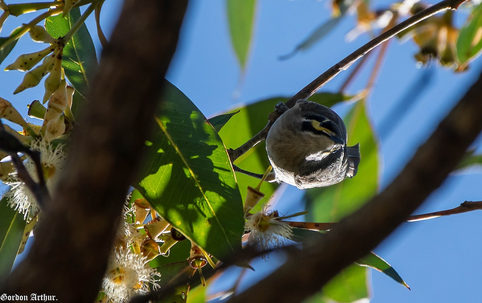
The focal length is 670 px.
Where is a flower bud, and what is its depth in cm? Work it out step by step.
Pixel: (53, 78)
Edge pixels: (43, 103), (60, 50)
Span in the image = √((60 - 43)² + (103 - 50)²) = 56 px
True span ≈ 3.1 cm
Distance from the camera = focal length · true span / span in the image = 670 · 3.1 / 56 = 37.1 cm
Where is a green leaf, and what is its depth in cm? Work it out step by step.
Pixel: (192, 177)
Edge pixels: (166, 82), (221, 258)
Span in the image = √((221 - 166)² + (258 - 82)²) = 184 px
True span ≈ 11.7 cm
Distance from the camera = focal length · true span / span in the image = 670 · 11.7 / 184 = 42.6 cm
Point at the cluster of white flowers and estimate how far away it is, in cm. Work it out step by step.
Pixel: (267, 230)
Edge pixels: (245, 224), (292, 236)
Span in the image = √((292 - 245)² + (236 - 224)²) = 49 px
True span ≈ 3.2 cm
Distance from the camera = focal length · true span / span in the image = 670 · 3.2 / 49 = 43.8 cm
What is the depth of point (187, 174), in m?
0.431
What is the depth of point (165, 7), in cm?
24.6
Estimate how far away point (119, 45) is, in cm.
24.8
